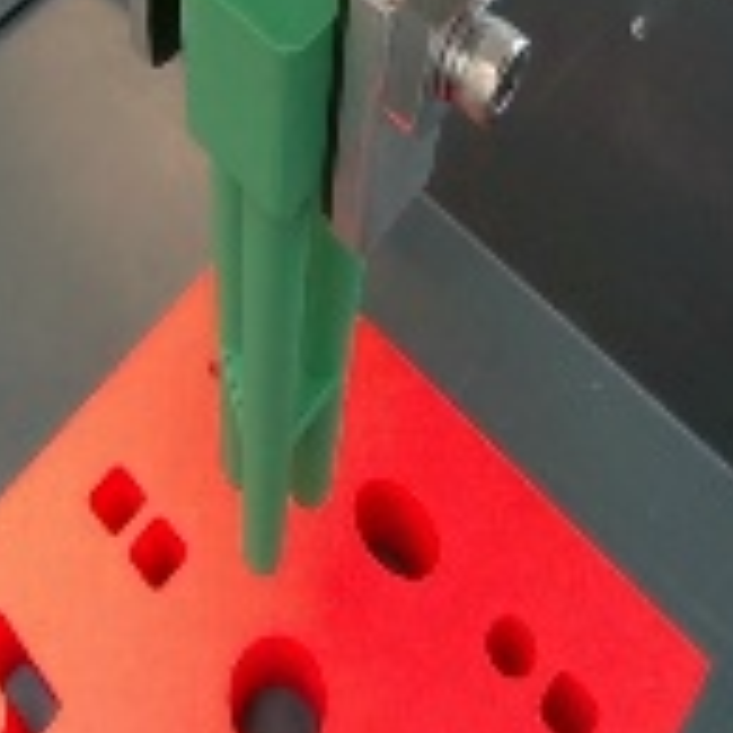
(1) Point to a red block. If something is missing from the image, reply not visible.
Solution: 284,662
